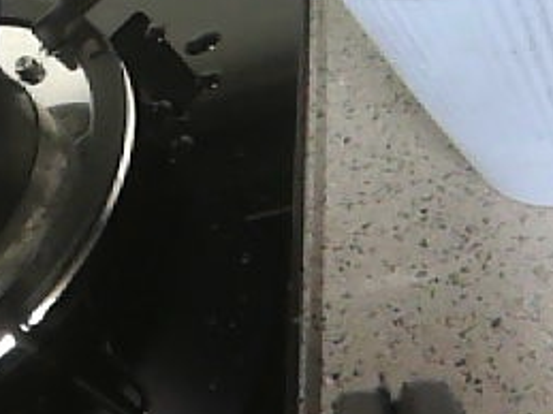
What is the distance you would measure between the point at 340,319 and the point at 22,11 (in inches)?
7.36

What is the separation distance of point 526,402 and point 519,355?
13 mm

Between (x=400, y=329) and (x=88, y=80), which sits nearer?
(x=400, y=329)

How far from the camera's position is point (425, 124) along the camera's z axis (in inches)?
12.68

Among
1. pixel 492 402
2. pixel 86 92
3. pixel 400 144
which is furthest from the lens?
pixel 86 92

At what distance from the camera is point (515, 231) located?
28.6cm

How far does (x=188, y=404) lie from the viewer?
0.297 m

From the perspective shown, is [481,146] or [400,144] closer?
[481,146]

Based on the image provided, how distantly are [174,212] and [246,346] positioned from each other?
0.199ft

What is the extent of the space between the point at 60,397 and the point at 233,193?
0.259ft

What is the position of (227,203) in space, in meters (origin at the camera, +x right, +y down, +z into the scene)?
(-0.015, -0.001, 0.333)

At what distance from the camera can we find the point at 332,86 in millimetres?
349

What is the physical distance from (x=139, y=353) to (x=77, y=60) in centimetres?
12.5

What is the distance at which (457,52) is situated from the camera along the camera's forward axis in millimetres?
223

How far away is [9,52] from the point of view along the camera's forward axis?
402 millimetres

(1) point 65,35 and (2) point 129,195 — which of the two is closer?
(2) point 129,195

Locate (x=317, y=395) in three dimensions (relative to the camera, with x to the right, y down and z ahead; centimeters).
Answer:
(1.1, 5.1, 28.7)

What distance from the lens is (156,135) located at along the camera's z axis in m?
0.363

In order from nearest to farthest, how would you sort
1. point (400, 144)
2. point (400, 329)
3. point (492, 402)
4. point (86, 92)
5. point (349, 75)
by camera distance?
1. point (492, 402)
2. point (400, 329)
3. point (400, 144)
4. point (349, 75)
5. point (86, 92)

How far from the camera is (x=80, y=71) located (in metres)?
0.387

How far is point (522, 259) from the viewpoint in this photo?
280mm

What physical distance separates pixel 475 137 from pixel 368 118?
76 millimetres

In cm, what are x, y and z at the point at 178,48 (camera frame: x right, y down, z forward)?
(-3.5, -5.7, 38.3)
